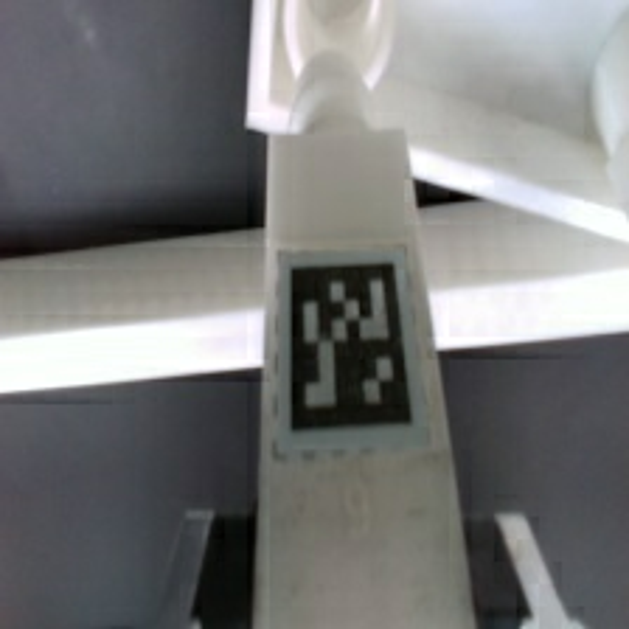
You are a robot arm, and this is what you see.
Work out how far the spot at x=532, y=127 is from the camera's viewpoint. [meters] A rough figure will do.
Estimated at 0.17 meters.
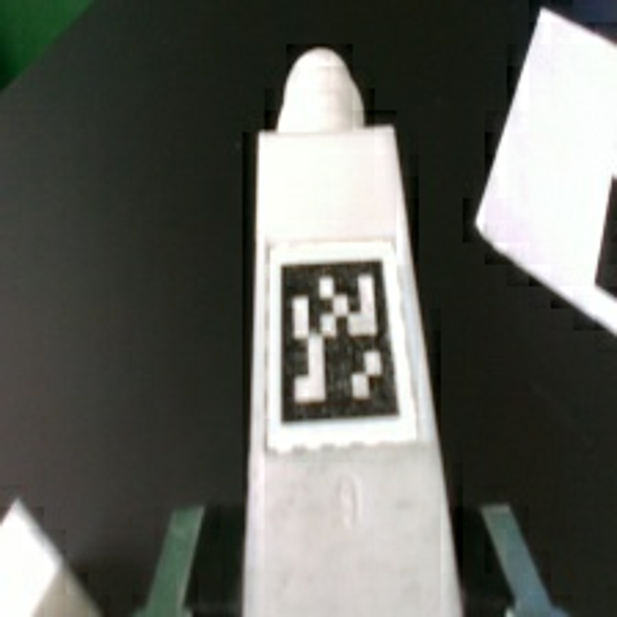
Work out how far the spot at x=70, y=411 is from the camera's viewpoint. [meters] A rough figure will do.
Estimated at 0.17 meters.
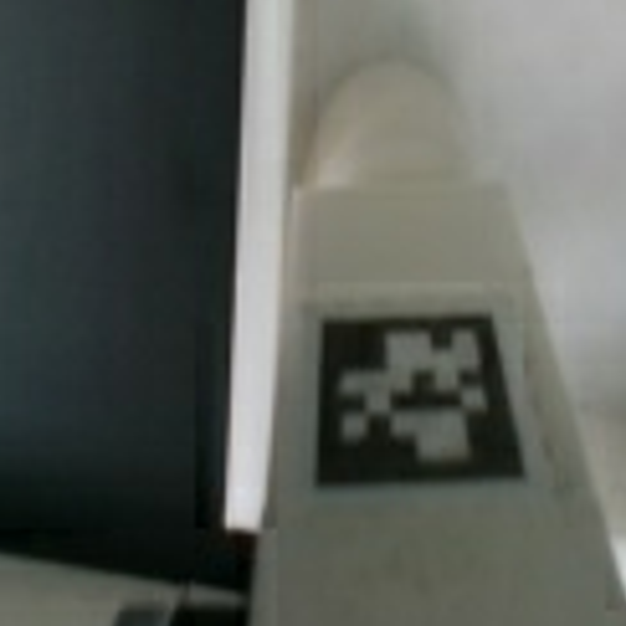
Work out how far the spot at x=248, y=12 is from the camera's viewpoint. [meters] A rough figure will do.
Estimated at 0.14 meters.
